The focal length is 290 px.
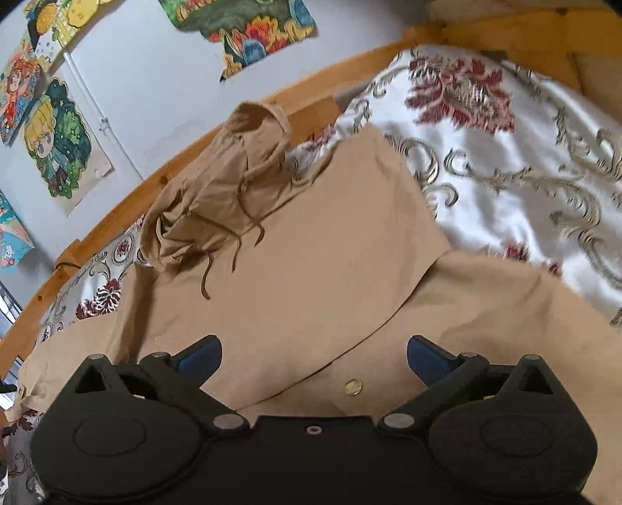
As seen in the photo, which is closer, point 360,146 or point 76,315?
point 360,146

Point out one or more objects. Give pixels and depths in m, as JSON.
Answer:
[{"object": "snap button", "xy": [353, 387], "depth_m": 0.203}, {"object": "tan hooded jacket", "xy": [311, 249], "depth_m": 0.340}, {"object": "wooden rail", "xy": [117, 218], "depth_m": 0.581}, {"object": "white satin bedspread", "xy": [505, 163], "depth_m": 0.231}]

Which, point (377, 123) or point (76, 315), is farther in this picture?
point (76, 315)

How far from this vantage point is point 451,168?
0.257 metres

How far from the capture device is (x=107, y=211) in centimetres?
63.4

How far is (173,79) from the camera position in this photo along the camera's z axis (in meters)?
0.485

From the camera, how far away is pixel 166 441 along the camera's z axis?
0.145 feet

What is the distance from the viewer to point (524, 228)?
6.86 inches

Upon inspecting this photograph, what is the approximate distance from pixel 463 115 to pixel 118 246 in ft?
2.214

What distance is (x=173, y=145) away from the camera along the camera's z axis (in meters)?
0.570

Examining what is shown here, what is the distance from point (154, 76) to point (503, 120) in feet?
2.211

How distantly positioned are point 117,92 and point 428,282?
0.749 metres

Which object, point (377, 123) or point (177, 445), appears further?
point (377, 123)

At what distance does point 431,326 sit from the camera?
203 millimetres

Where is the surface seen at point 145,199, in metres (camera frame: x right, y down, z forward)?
(-0.385, -0.156, 0.567)

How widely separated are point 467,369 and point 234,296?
325 millimetres

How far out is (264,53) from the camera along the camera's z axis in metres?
0.478

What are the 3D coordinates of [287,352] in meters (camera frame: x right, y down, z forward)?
(-0.026, 0.080, 0.267)
